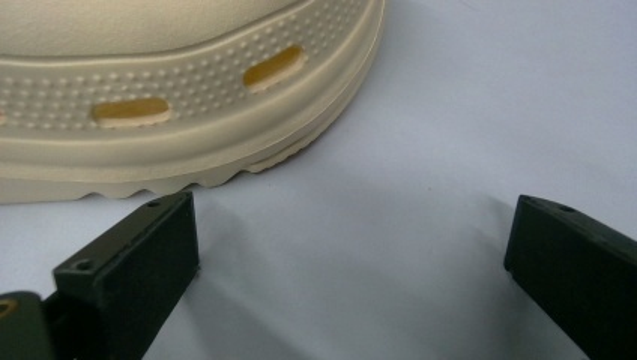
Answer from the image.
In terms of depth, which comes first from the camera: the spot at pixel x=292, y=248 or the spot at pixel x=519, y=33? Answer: The spot at pixel x=292, y=248.
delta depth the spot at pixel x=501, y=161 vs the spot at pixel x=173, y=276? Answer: 1.8 inches.
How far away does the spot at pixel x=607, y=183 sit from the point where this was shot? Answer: 4.5 inches.
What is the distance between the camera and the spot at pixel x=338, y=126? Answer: 4.9 inches.
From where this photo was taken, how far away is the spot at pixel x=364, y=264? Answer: 4.1 inches.
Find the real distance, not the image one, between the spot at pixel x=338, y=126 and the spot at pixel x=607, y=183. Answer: 3.8 inches.
